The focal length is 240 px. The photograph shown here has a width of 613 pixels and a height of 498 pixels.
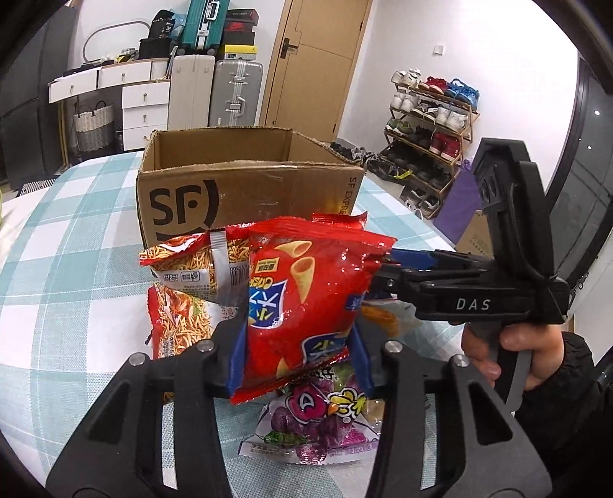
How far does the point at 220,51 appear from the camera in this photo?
1.529 m

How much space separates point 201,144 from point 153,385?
0.376 metres

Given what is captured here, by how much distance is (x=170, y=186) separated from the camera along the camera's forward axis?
197 millimetres

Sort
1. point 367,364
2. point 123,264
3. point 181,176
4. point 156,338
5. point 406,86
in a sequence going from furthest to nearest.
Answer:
point 406,86 > point 123,264 > point 181,176 > point 156,338 > point 367,364

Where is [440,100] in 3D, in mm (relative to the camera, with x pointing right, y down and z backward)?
(1385, -1412, -1747)

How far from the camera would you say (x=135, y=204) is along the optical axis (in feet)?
1.174

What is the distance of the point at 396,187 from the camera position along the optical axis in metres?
1.639

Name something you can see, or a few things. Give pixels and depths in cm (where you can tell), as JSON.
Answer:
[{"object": "open cardboard SF box", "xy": [245, 192]}, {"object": "purple candy bag", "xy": [322, 421]}, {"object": "red cone-snack bag", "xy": [307, 299], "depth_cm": 9.5}]

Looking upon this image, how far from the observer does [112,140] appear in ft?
5.053

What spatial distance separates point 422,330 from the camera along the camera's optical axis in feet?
0.858

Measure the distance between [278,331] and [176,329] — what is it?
94mm

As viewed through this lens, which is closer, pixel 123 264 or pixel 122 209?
pixel 123 264

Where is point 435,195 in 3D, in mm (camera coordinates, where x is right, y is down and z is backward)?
(1343, -469, -2091)

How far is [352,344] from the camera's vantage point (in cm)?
9.4

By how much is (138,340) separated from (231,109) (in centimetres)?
211.6

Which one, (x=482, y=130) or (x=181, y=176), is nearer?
(x=181, y=176)

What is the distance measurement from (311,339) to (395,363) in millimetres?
37

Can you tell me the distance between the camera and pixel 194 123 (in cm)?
175.7
